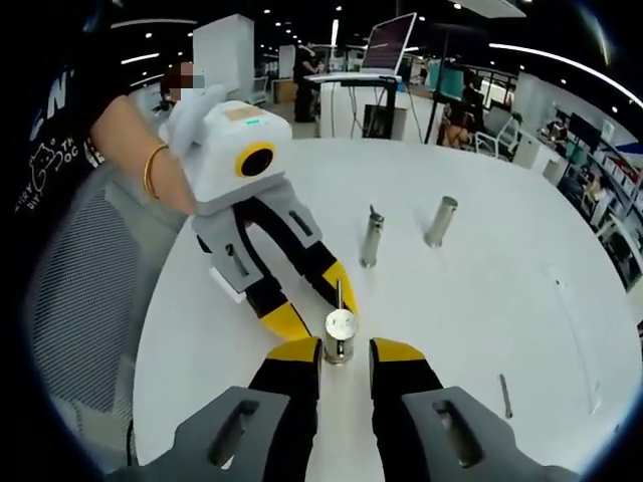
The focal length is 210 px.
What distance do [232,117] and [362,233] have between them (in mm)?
198

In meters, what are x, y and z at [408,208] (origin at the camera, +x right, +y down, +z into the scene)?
(0.109, -0.055, 0.300)

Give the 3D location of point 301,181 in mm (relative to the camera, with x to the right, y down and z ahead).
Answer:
(-55, -107, 341)

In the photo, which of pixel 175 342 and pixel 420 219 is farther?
pixel 420 219

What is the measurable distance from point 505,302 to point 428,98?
79.15 inches

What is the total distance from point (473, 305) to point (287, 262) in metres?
0.210

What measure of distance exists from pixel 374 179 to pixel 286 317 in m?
0.292

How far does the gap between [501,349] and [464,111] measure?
228.9 centimetres

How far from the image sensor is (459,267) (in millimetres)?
226

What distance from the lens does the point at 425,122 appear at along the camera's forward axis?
1654mm

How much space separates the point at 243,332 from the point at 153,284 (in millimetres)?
188

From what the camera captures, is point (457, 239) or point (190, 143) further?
point (457, 239)

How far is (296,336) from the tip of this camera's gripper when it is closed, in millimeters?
30

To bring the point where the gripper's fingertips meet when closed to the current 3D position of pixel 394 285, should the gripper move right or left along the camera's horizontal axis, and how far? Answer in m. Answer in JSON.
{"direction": "right", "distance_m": 0.056}

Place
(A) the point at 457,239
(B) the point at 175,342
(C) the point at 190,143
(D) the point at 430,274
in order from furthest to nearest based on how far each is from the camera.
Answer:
(A) the point at 457,239, (D) the point at 430,274, (B) the point at 175,342, (C) the point at 190,143

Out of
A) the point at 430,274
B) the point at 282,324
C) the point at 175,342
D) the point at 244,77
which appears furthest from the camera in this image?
the point at 244,77

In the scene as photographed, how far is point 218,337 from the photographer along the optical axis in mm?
162

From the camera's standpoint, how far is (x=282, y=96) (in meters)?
3.860

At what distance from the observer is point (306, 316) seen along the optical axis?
18.4 cm

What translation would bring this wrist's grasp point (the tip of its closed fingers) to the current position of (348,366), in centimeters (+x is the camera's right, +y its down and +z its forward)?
(0.7, 3.7, 2.9)

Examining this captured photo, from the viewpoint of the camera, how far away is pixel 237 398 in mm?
51

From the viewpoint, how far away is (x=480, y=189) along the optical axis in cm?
36.6

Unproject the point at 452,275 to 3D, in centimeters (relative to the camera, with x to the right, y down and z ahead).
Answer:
(13.5, 3.5, 21.8)

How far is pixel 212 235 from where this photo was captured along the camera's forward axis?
0.419ft

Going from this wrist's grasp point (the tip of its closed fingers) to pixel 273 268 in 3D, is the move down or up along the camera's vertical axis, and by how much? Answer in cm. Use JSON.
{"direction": "up", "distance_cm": 3.7}

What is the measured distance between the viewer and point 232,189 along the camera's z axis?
0.122m

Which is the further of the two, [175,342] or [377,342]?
[175,342]
